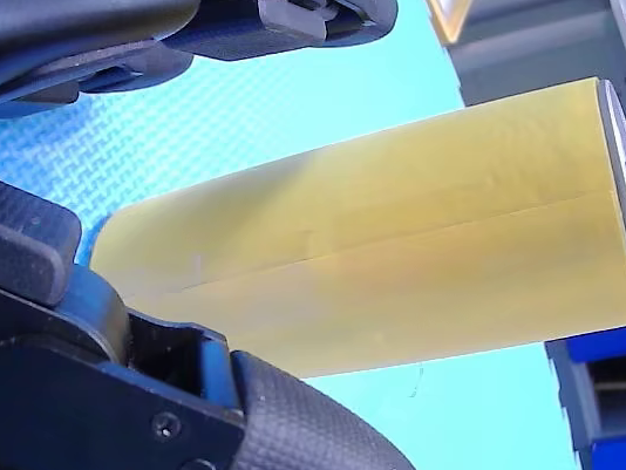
Seen from the camera, the spot at 483,58 lies at a depth of 164 centimeters.
Between the spot at 597,400 and the spot at 625,32, the one that comes first in depth is the spot at 625,32.
Along the camera's viewing axis, the spot at 579,440 is 311 centimeters out.
distance from the spot at 597,400 to the spot at 579,440 is roughly 29 centimeters
The straight-line distance between the spot at 483,58 and the spot at 625,32 is 34 centimeters.
